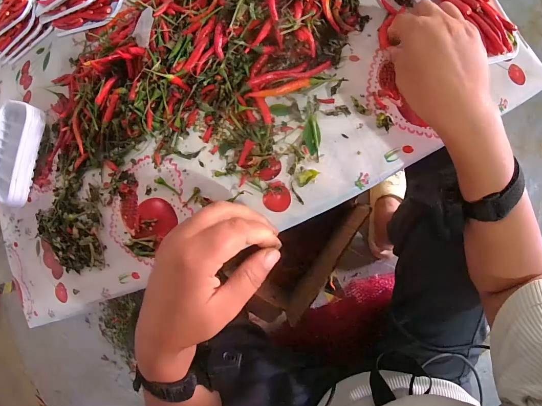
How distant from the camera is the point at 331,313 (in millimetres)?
525

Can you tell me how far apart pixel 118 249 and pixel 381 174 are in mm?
275

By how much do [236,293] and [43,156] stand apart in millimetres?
322

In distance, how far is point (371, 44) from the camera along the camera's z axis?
0.278 m

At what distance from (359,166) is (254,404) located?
0.357 meters

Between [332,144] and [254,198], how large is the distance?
0.282 ft

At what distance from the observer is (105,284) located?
0.304m

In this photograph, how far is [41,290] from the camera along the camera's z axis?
0.320 metres

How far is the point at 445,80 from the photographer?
0.184 m

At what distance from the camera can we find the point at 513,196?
0.660ft

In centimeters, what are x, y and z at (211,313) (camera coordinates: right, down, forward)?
(-4.0, 7.7, 20.3)

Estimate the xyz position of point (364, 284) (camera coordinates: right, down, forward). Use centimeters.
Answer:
(17.6, 15.7, 56.5)

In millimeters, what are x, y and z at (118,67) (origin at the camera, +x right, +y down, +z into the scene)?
(-169, -144, 290)

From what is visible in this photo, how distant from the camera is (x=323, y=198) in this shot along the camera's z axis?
0.277 meters

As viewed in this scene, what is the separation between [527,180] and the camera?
683mm

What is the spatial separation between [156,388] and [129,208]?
0.184 metres

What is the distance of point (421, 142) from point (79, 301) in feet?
1.345

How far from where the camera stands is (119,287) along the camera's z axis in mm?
303
